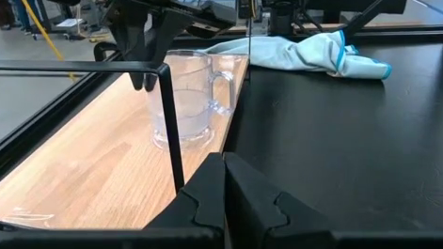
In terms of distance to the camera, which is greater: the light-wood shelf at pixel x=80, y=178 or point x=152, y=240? the light-wood shelf at pixel x=80, y=178
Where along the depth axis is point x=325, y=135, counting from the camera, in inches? 15.8 inches
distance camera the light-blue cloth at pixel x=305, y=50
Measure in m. 0.583 meters
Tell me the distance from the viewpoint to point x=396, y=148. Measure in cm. 37.3 centimeters
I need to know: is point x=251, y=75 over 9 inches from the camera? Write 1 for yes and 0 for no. 1
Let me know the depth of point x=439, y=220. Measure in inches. 10.9 inches
